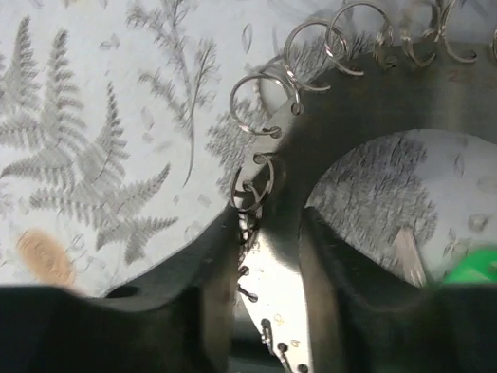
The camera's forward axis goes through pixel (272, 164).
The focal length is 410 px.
The green tag's position minus the fingertip position, in camera axes x right, y up, z backward, units of millimetres: what is it?
(82, -20, -4)

